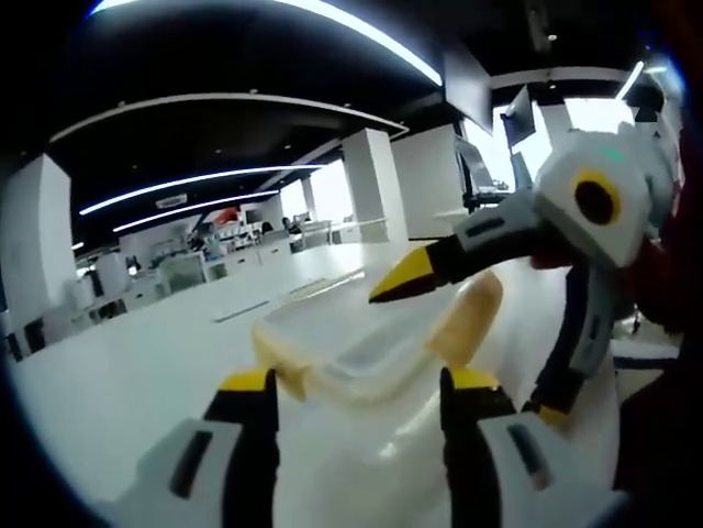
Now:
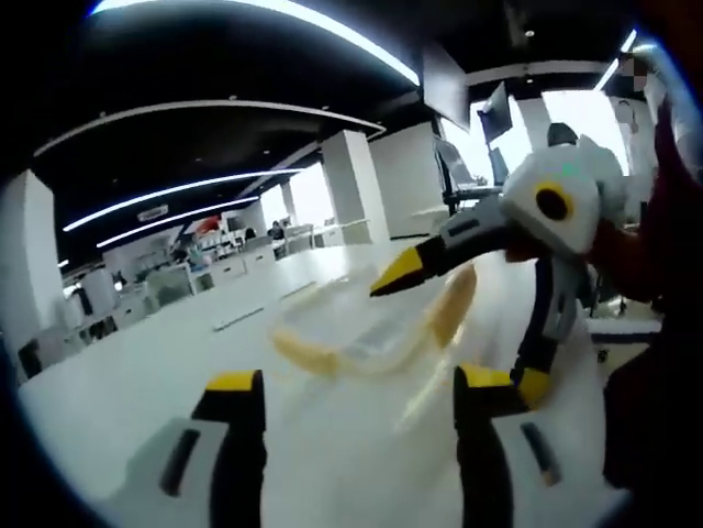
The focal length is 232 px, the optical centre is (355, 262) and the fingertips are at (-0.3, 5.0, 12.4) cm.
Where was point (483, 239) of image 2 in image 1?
[508, 242]
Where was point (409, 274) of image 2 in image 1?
[417, 279]
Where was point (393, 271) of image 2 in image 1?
[398, 274]
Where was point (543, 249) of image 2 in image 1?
[580, 259]
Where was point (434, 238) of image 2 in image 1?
[449, 238]
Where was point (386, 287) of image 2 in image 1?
[388, 293]
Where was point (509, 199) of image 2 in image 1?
[541, 193]
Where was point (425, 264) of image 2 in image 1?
[436, 268]
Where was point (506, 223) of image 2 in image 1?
[537, 224]
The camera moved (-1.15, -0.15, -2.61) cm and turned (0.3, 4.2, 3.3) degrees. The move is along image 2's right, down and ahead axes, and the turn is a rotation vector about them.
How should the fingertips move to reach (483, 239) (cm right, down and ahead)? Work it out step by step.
In image 1: (508, 242)
Lens distortion: too large to triangulate
Estimated depth ≈ 15.6 cm
Right of the camera ≈ 9.7 cm
Down from the camera ≈ -1.8 cm
Offset = (right, down, depth) - fingertips = (9.7, -1.8, 15.6) - (-0.3, 5.0, 12.4) = (10.0, -6.8, 3.2) cm
If I closed now, would that point be between the fingertips? no
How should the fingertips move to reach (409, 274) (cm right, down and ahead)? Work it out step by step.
In image 1: (417, 279)
Lens distortion: small
Corrected for the turn = (417, 279) rotated by (-0.3, -4.2, -3.3) degrees = (400, 277)
Disparity in x = 400 - 409 = -9 px, too small to triangulate
Estimated depth ≈ 17.1 cm
Right of the camera = (x - centre x) · depth / focal length = (409 - 355) · 17.1 / 232 = 4.0 cm
Down from the camera = (y - centre y) · depth / focal length = (274 - 262) · 17.1 / 232 = 0.9 cm
Offset = (right, down, depth) - fingertips = (4.0, 0.9, 17.1) - (-0.3, 5.0, 12.4) = (4.3, -4.1, 4.7) cm
If I closed now, would that point be between the fingertips? no
